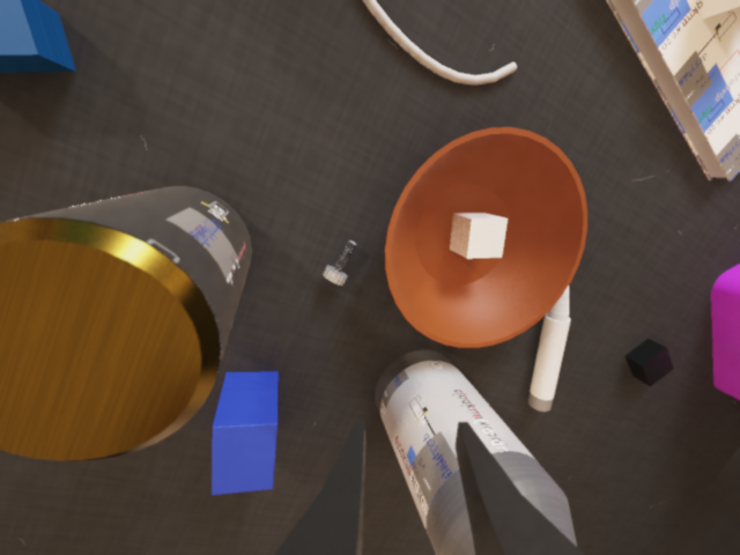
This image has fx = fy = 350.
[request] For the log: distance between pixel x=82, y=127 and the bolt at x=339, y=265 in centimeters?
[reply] 14.2
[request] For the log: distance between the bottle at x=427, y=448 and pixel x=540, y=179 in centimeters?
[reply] 16.7
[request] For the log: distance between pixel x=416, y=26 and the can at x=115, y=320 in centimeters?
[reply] 19.9
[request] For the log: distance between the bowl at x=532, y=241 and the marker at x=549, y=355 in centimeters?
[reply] 9.4
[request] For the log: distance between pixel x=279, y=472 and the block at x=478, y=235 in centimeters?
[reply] 21.8
